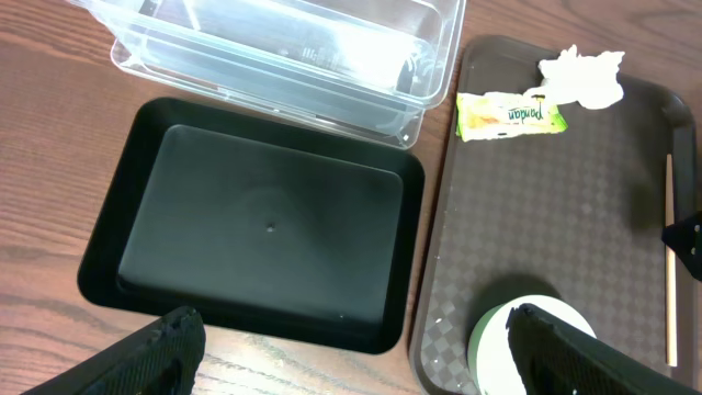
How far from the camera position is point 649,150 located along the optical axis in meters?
0.429

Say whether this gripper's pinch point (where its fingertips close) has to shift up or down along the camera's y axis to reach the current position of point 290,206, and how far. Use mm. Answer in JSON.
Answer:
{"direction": "up", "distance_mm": 25}

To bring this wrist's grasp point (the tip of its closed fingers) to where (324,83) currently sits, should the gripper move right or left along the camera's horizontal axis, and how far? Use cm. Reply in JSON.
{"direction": "left", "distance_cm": 2.4}

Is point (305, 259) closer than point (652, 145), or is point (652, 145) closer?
point (305, 259)

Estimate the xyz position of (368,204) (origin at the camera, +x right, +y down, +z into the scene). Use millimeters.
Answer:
(14, 6, 364)

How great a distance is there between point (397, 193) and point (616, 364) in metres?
0.310

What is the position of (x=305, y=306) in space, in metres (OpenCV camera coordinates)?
(-0.046, 0.101, 0.333)

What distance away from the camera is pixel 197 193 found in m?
0.342

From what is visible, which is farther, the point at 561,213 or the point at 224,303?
the point at 561,213

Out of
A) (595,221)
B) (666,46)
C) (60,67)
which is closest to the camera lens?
(60,67)

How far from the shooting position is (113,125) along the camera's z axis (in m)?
0.348

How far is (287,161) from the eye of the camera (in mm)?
362

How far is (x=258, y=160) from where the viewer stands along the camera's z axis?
0.358 meters

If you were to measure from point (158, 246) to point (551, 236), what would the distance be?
39.8 cm

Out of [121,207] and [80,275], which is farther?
[121,207]

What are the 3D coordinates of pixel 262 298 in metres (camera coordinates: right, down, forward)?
(-0.085, 0.093, 0.329)

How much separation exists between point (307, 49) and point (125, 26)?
0.559ft

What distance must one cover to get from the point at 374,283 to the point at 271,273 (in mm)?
99

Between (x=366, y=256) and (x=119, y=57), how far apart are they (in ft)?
1.057

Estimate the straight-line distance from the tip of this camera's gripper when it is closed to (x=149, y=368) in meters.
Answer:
0.047

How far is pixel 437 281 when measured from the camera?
1.165 ft

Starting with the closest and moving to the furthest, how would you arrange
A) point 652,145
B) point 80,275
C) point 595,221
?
point 80,275 < point 595,221 < point 652,145

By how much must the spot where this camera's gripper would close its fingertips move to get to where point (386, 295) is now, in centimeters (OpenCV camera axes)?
(3.2, 6.0, 25.0)

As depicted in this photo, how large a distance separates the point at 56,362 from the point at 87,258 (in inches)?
3.76

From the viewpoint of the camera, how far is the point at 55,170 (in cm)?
33.2

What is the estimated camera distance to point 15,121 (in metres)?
0.337

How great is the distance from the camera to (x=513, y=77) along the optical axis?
1.399 ft
